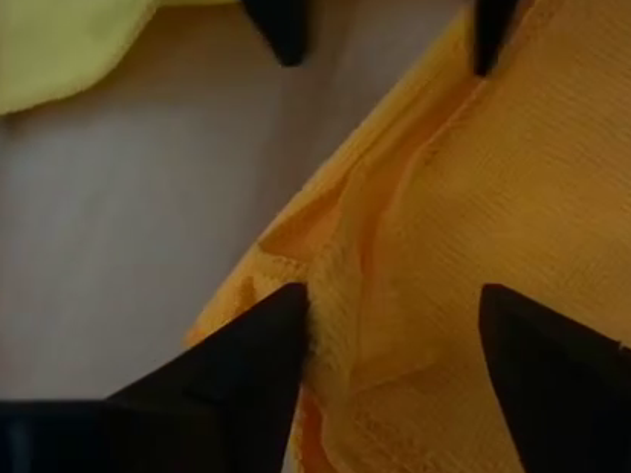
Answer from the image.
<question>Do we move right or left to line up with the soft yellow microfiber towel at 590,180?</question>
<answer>For the soft yellow microfiber towel at 590,180, it's right.</answer>
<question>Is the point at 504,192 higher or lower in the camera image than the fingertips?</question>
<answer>The point at 504,192 is higher in the camera image.</answer>
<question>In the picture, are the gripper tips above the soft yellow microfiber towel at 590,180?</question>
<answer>No.</answer>
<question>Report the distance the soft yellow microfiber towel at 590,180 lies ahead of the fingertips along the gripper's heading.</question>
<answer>Approx. 2.0 cm.</answer>
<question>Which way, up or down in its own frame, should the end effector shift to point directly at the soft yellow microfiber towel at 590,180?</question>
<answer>To aim directly at the soft yellow microfiber towel at 590,180, the end effector must shift, in its own frame, up.</answer>
